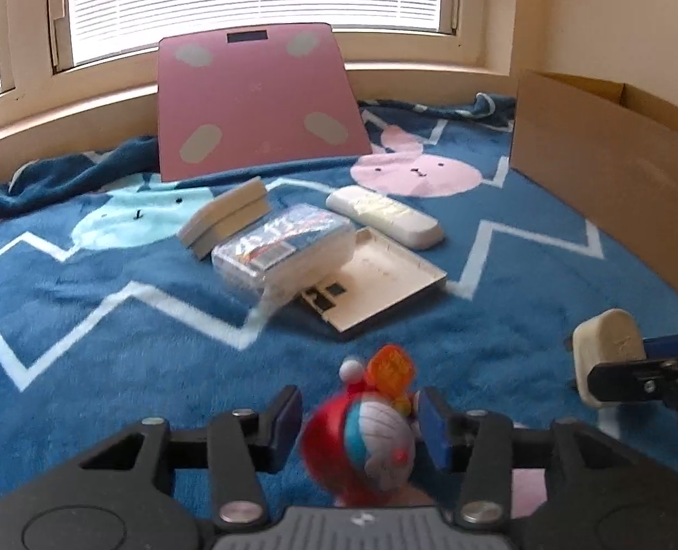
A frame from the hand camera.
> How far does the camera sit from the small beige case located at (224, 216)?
0.277 metres
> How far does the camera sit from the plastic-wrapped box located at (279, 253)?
0.248 metres
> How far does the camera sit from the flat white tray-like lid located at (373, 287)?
0.273 metres
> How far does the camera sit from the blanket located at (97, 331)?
0.239 metres
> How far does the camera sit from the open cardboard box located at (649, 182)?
0.277 metres
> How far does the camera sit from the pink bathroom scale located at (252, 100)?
0.486 metres
